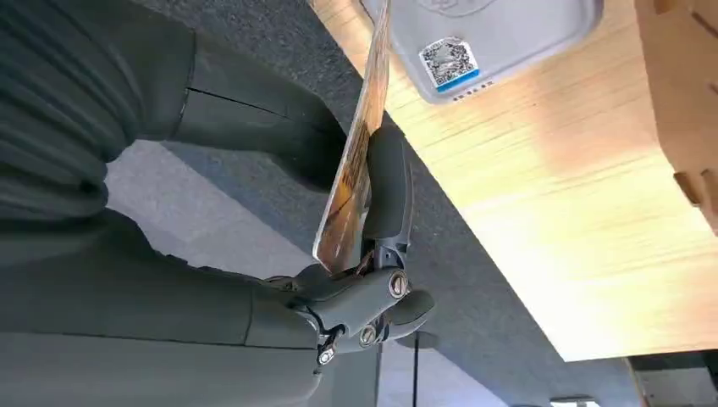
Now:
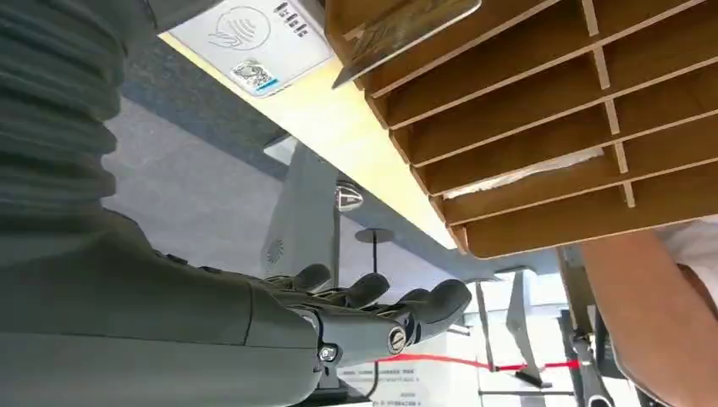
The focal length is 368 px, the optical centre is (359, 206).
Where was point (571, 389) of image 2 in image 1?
out of view
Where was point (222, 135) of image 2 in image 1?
[277, 213]
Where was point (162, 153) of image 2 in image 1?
[215, 227]
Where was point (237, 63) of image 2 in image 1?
[435, 39]
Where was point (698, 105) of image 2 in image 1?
out of view
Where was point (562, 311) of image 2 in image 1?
out of view
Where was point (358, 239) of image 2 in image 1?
[400, 344]
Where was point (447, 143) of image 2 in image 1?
out of view
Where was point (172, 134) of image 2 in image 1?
[228, 208]
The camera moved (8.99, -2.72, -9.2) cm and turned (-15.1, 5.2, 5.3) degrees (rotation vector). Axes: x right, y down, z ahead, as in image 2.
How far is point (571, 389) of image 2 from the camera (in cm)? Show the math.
Same point in image 1: out of view, so can't triangulate
Depth by eye ≈ 461.1 cm
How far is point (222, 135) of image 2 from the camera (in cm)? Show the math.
Same point in image 1: (277, 213)
Lens distortion: small
Without the rotation = (277, 213) rotated by (15.1, -5.2, -5.3) degrees = (235, 123)
Disparity in x = 235 - 222 = 13 px
Pixels from centre = 235 - 359 = -124 px
Depth = (focal length · move right - pixels from centre · move ahead) / disparity = (368 · 8.99 - (-124) · (-9.2)) / 13 = (3308.32 - 1140.8) / 13 = 2167.52 / 13 = 166.7 cm
